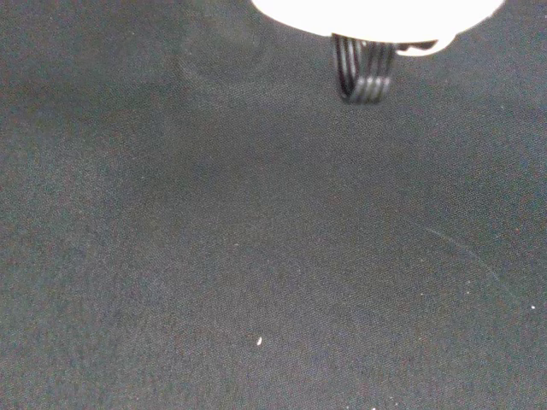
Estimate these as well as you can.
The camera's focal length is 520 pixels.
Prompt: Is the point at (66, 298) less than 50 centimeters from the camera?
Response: yep

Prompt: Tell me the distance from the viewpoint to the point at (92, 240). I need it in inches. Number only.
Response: 8.5

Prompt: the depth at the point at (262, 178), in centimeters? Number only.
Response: 21.9

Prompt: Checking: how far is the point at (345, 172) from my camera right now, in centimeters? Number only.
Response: 22.1

